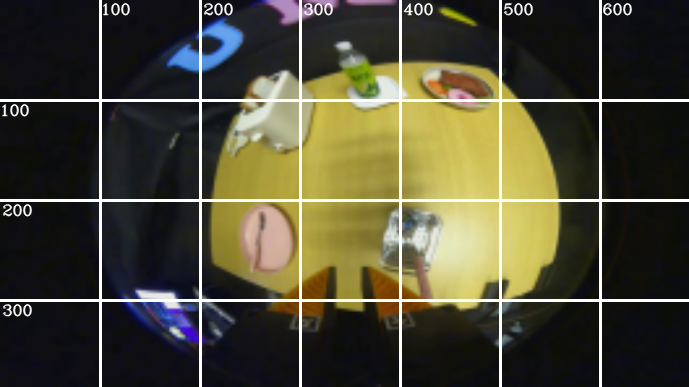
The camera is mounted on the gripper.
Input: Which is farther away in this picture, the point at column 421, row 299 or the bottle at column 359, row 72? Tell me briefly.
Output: The bottle at column 359, row 72 is more distant.
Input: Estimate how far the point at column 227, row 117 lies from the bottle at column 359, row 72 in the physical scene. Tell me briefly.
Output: Around 35.4 inches.
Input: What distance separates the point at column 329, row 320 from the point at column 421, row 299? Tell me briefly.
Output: Estimated: 2.2 inches.
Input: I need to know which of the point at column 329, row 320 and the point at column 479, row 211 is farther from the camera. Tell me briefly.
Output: The point at column 479, row 211 is more distant.
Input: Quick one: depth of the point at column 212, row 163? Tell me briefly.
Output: Somewhere near 33.8 inches.
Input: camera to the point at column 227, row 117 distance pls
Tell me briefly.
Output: It's about 29.0 inches away.
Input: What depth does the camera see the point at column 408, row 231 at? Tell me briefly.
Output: The camera is 11.3 inches from the point at column 408, row 231.
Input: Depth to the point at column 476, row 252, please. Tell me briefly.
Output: Roughly 10.1 inches.
